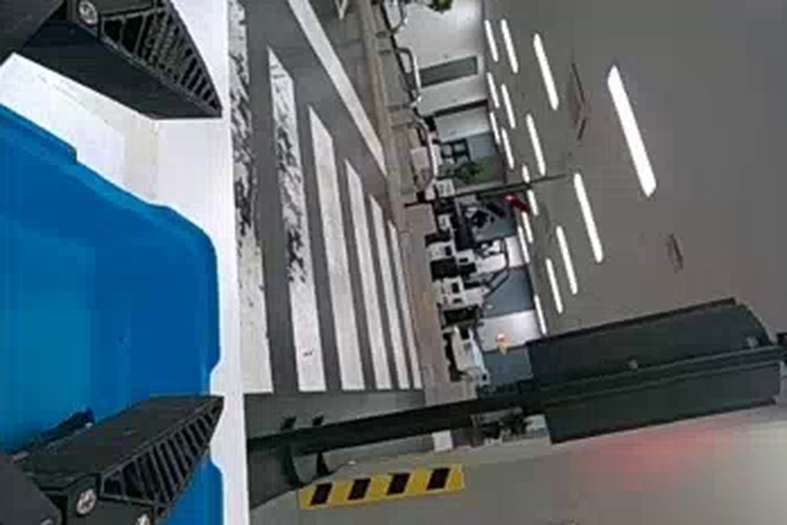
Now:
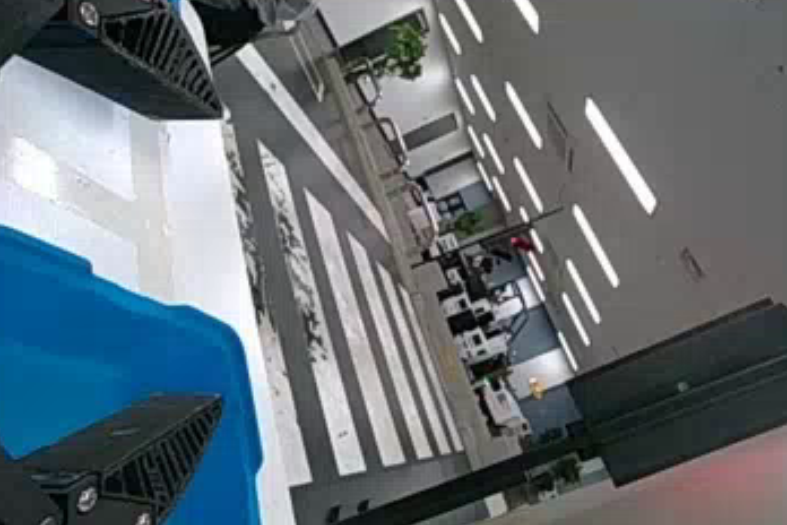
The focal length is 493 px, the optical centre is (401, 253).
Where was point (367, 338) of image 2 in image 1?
[348, 268]
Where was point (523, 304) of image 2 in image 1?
[507, 262]
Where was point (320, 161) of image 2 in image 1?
[330, 81]
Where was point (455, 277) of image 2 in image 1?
[446, 223]
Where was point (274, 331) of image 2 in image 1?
[258, 245]
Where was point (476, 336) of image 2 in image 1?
[455, 284]
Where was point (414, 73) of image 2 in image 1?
[444, 6]
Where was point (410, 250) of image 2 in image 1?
[406, 188]
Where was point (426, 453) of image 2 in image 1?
[385, 384]
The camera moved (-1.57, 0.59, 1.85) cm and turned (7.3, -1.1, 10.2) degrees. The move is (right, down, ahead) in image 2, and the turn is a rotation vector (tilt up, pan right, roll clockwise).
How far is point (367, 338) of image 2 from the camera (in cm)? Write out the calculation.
In image 1: (348, 268)
Lens distortion: small
Corrected for the turn = (348, 268) rotated by (-7.3, 1.1, -10.2) degrees = (366, 340)
Shift in y = 340 - 338 = 2 px, too small to triangulate
Estimated depth ≈ 397.9 cm
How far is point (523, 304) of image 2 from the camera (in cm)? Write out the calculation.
In image 1: (507, 262)
Lens distortion: small
Corrected for the turn = (507, 262) rotated by (-7.3, 1.1, -10.2) degrees = (523, 305)
Shift in y = 305 - 304 = 1 px, too small to triangulate
Estimated depth ≈ 807.9 cm
